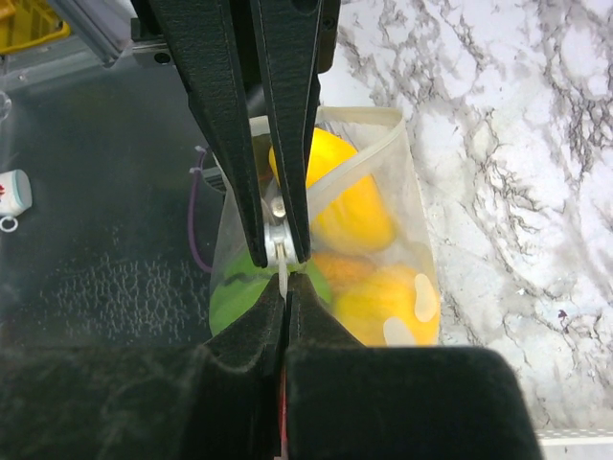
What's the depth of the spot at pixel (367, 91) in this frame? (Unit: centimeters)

53.4 cm

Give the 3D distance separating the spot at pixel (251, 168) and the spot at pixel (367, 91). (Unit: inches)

18.5 in

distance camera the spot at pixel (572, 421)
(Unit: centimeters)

37.6 cm

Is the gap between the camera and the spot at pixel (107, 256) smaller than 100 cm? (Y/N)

Y

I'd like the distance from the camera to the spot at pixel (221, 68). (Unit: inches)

3.9 in

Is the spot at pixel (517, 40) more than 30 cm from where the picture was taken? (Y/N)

Y

